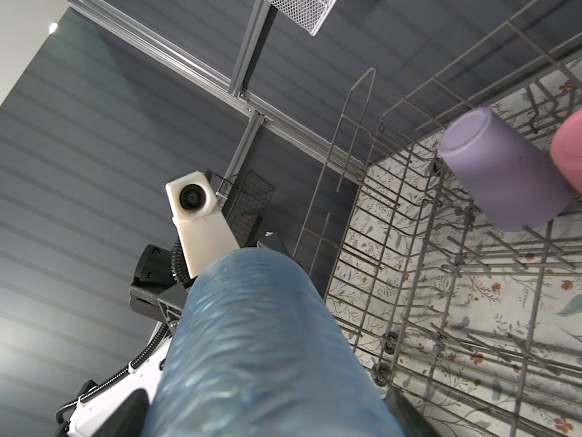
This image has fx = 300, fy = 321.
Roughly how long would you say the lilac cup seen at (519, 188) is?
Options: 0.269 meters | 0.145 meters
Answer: 0.145 meters
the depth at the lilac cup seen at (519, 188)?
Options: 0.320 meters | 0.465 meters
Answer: 0.320 meters
